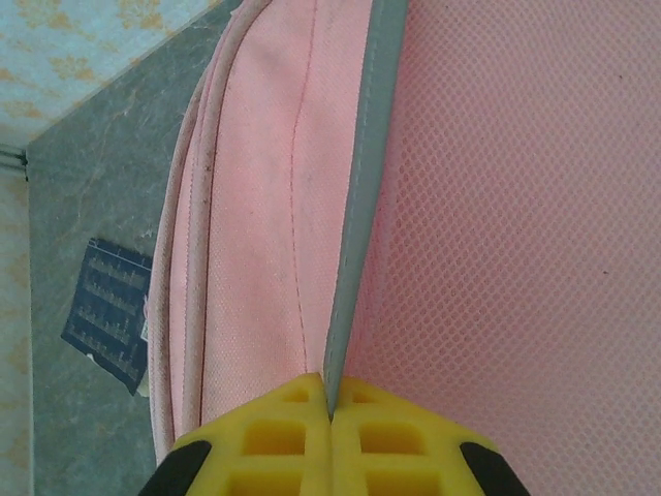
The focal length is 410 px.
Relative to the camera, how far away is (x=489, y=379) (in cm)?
12.0

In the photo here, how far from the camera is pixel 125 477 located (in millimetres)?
449

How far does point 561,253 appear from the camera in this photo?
0.12 metres

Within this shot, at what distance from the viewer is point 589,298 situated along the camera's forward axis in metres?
0.12

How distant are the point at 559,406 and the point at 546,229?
5.3 cm

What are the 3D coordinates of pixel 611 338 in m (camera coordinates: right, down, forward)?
(0.083, 0.028, 0.120)

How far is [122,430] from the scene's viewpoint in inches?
18.00

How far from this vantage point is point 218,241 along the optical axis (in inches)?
6.26

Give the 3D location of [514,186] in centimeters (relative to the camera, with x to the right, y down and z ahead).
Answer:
(5.6, -1.8, 12.6)

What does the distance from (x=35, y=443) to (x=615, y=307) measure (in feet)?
2.35

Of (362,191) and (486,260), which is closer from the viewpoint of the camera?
(362,191)

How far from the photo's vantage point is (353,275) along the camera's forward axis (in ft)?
0.28

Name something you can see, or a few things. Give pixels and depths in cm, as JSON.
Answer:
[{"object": "backpack", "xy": [259, 207], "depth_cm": 15.7}, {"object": "navy book", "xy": [108, 311], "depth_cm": 46.0}]

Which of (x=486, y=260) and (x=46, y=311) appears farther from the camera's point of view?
(x=46, y=311)

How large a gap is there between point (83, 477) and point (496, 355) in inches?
22.62

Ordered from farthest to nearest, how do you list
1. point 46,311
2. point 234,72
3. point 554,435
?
point 46,311, point 234,72, point 554,435

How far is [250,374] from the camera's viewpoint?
0.14 m

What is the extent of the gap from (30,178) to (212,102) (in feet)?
2.07
